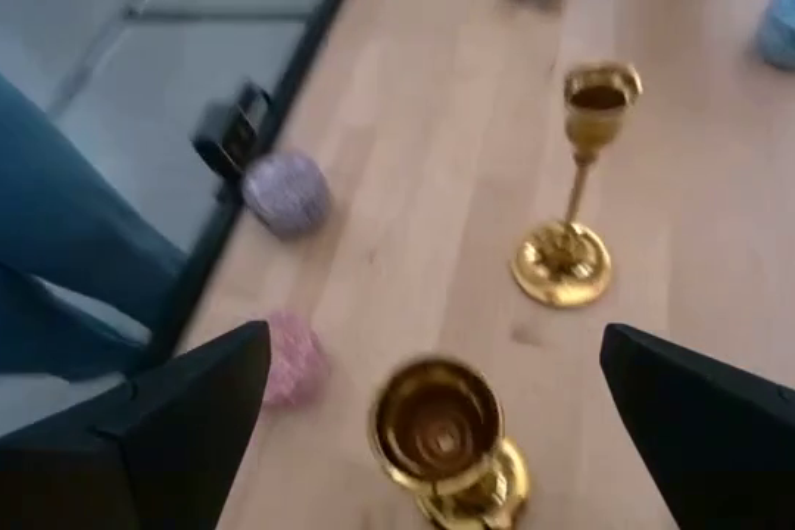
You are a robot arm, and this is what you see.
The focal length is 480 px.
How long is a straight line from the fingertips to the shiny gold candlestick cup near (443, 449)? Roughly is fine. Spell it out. Eighty-seven millimetres.
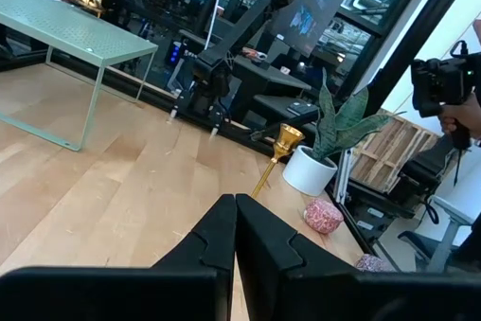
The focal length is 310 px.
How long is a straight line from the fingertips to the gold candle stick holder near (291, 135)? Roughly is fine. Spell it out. Three hundred fifty-seven millimetres.
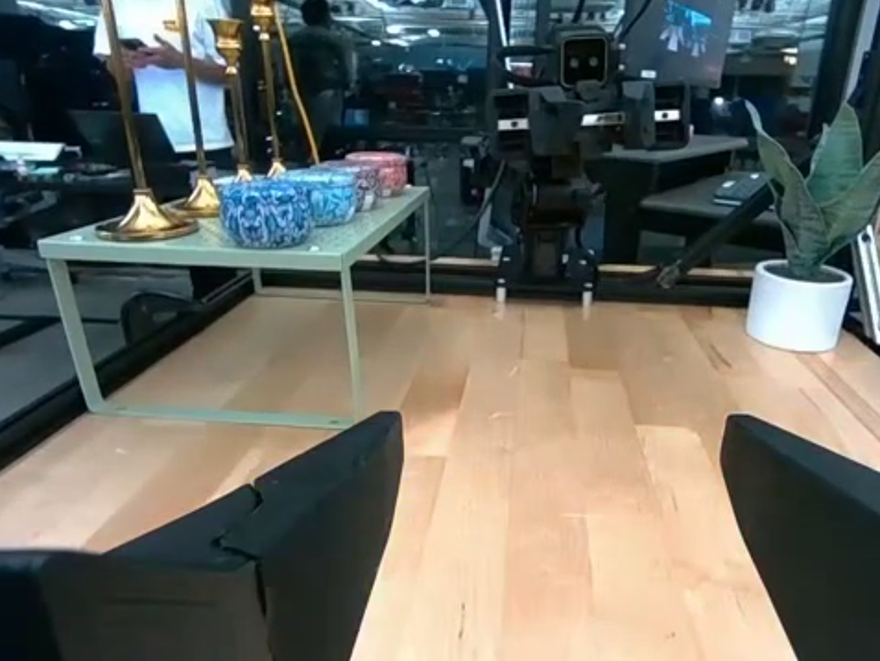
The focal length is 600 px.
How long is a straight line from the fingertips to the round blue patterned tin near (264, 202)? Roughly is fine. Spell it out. Three hundred fifty-nine millimetres.
